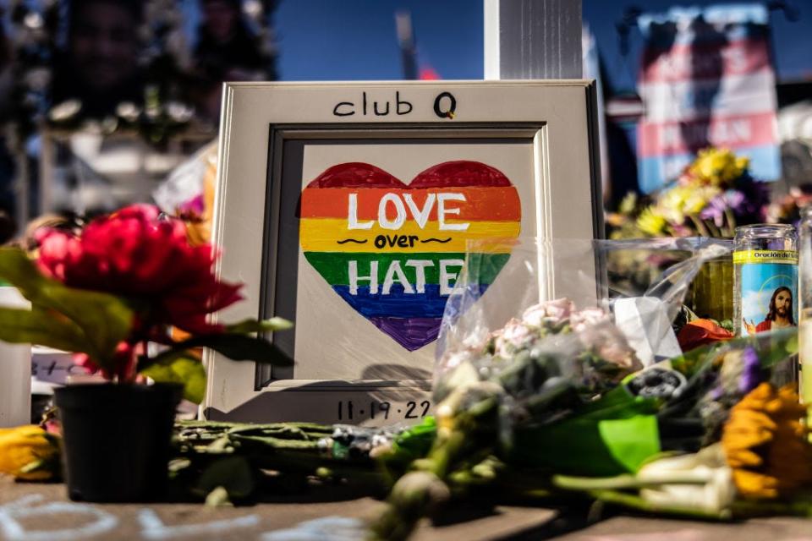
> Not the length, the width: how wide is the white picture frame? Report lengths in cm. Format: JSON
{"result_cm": 36.3}
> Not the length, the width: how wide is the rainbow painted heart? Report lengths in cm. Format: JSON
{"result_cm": 21.2}
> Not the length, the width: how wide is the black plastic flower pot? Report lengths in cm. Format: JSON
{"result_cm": 9.0}
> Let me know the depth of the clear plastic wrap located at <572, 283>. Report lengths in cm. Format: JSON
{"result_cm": 104.5}
